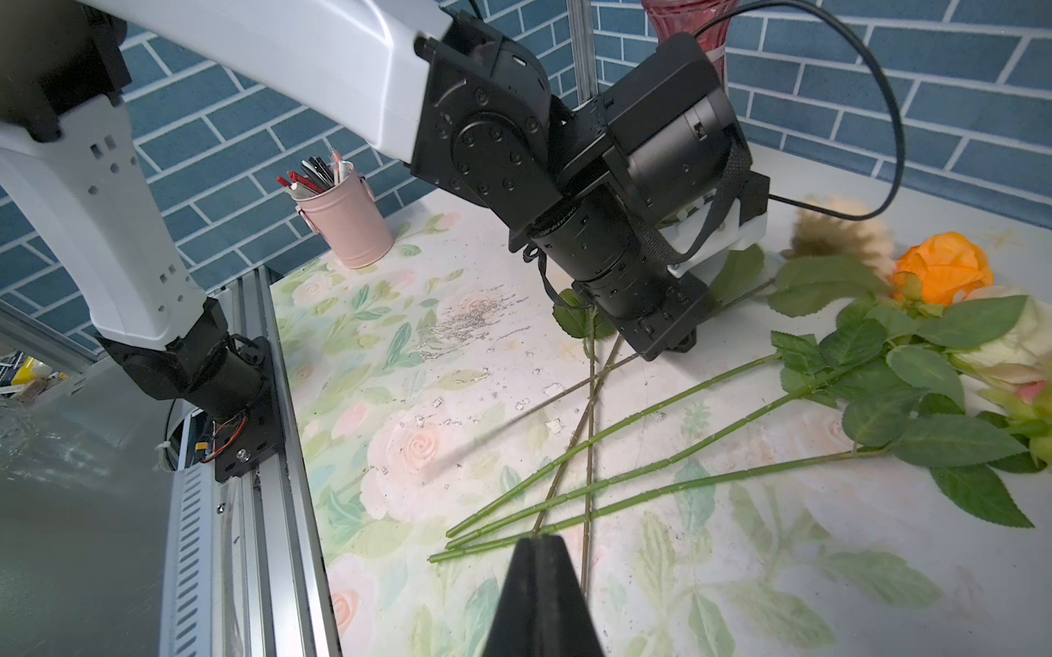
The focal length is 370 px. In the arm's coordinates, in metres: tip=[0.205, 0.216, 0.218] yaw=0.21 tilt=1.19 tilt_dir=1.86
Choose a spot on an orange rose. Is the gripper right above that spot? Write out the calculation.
Orange rose: pixel (948, 261)
Going straight down, the gripper lands at: (597, 636)
Gap right in the image ≈ 0.311 m
Gap up in the image ≈ 0.220 m
Image right, in the arm's axes = (cos(yaw), sin(yaw)) = (cos(0.21), sin(0.21)) = (0.978, 0.208)
Image up, in the arm's axes = (-sin(yaw), cos(yaw)) = (-0.208, 0.978)
Move = gap right × image right + gap up × image up = 0.311 × (0.978, 0.208) + 0.220 × (-0.208, 0.978) = (0.258, 0.280) m
Goal = tip + move = (0.205, 0.216) + (0.258, 0.280) = (0.463, 0.496) m
Length of the move = √(0.258² + 0.280²) = 0.381 m
Lined up (within 0.02 m)? 0.381 ≥ 0.02, so no
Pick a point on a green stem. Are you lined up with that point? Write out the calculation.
Green stem: pixel (615, 427)
Going straight down, the gripper lands at: (597, 636)
Gap right in the image ≈ 0.033 m
Gap up in the image ≈ 0.134 m
Image right, in the arm's axes = (cos(yaw), sin(yaw)) = (cos(0.21), sin(0.21)) = (0.978, 0.208)
Image up, in the arm's axes = (-sin(yaw), cos(yaw)) = (-0.208, 0.978)
Move = gap right × image right + gap up × image up = 0.033 × (0.978, 0.208) + 0.134 × (-0.208, 0.978) = (0.004, 0.138) m
Goal = tip + move = (0.205, 0.216) + (0.004, 0.138) = (0.209, 0.354) m
Length of the move = √(0.004² + 0.138²) = 0.138 m
Lined up (within 0.02 m)? 0.138 ≥ 0.02, so no
